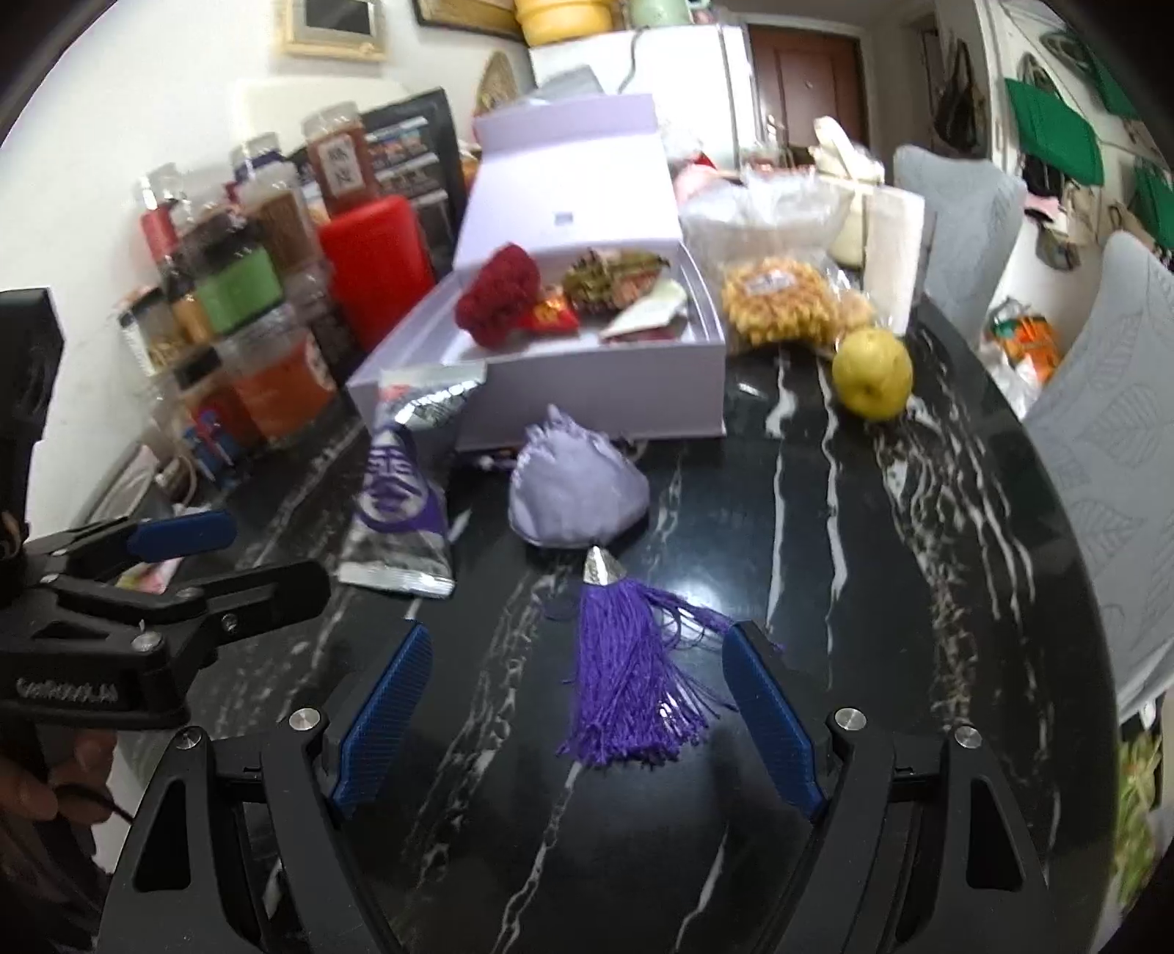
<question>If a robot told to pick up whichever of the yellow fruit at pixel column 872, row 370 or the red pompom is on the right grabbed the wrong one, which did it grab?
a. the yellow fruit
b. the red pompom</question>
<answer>b.</answer>
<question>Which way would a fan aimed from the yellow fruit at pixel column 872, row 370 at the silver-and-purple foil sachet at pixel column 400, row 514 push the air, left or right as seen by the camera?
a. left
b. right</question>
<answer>a.</answer>
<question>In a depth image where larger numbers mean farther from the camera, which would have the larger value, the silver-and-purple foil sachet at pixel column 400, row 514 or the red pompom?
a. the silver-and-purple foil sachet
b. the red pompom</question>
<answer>b.</answer>
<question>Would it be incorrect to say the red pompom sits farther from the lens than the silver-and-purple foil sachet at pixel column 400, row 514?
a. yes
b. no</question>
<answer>b.</answer>
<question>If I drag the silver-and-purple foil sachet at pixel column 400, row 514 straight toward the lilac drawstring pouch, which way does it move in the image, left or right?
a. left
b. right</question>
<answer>b.</answer>
